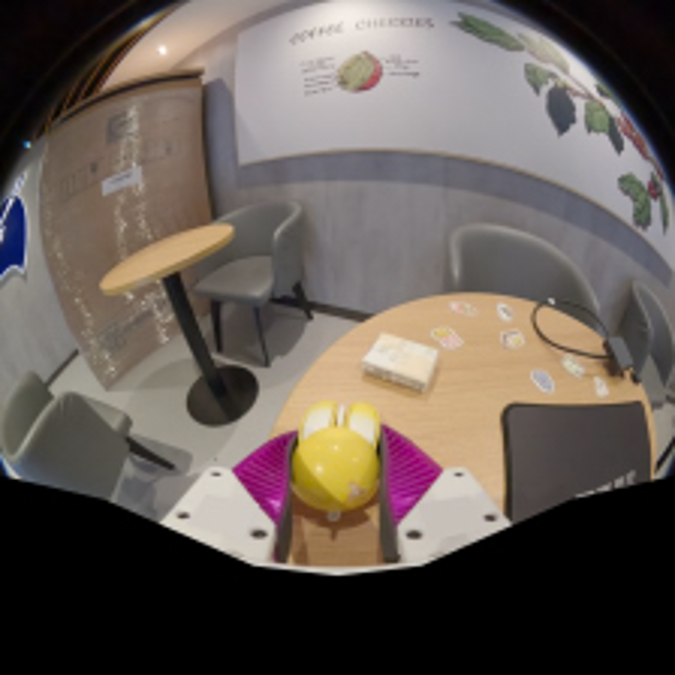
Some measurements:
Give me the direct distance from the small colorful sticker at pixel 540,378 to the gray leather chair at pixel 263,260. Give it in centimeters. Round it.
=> 155 centimetres.
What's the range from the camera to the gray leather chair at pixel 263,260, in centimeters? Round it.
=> 152 centimetres.
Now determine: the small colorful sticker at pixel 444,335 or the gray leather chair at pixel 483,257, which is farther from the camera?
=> The gray leather chair.
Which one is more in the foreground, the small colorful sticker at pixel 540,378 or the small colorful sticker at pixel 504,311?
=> The small colorful sticker at pixel 540,378.
